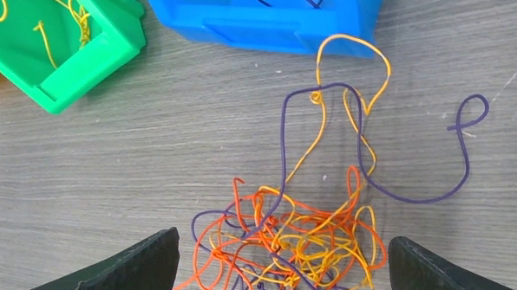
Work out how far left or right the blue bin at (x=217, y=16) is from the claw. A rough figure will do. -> left by 2 inches
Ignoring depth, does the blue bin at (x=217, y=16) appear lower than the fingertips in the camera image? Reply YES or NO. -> NO
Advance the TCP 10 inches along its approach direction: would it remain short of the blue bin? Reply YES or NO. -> NO
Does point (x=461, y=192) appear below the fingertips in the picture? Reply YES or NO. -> NO
